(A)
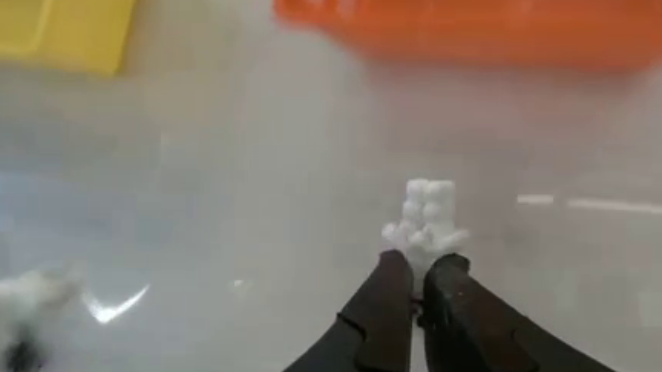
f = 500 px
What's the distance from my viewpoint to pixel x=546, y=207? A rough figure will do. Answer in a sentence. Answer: The depth is 20cm.
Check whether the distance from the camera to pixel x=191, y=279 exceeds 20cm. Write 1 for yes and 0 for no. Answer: 1
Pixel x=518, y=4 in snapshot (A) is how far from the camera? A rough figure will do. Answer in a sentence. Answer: I'd estimate 21cm.
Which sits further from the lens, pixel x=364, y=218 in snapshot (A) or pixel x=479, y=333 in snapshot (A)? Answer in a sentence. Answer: That would be pixel x=364, y=218 in snapshot (A).
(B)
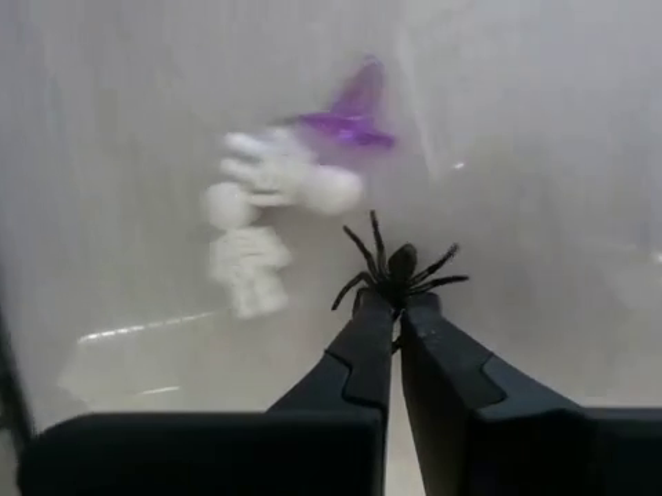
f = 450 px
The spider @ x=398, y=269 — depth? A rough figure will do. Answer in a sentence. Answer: Its depth is about 11cm.
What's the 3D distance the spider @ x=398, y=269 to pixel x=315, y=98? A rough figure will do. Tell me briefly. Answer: Around 5cm, point to point.
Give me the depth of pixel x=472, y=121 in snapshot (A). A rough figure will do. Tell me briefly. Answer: Around 21cm.
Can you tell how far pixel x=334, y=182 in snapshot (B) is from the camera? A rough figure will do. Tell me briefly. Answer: Around 11cm.
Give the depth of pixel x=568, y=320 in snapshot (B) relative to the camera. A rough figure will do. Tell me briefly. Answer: Maybe 10cm.
